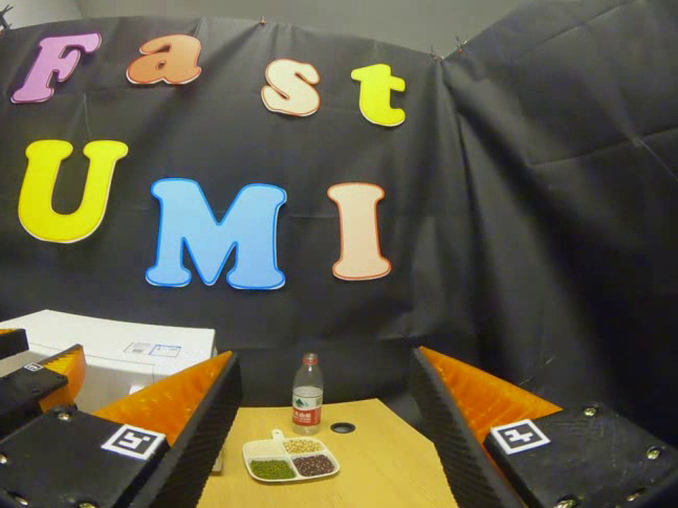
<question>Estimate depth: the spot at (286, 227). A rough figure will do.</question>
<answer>Approx. 853 millimeters</answer>
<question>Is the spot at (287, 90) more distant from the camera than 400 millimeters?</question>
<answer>Yes</answer>
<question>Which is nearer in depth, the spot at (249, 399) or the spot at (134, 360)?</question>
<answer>The spot at (134, 360)</answer>
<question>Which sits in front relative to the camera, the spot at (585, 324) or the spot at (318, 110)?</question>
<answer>The spot at (585, 324)</answer>
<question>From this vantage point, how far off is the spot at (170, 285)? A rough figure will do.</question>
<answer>Approx. 738 millimeters</answer>
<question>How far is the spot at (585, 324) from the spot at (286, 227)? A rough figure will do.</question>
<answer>Approx. 792 millimeters</answer>
